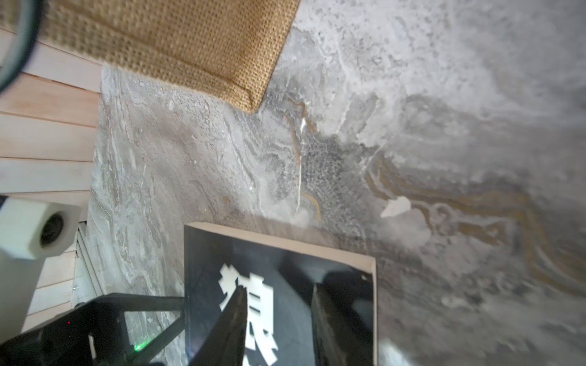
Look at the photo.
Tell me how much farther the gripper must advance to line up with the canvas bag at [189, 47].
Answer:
Roughly 2.2 inches.
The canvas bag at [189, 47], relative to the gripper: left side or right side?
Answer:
Left.
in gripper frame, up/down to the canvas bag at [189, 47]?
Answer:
Up by 3.8 inches.
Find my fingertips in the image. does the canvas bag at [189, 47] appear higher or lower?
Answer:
Higher.
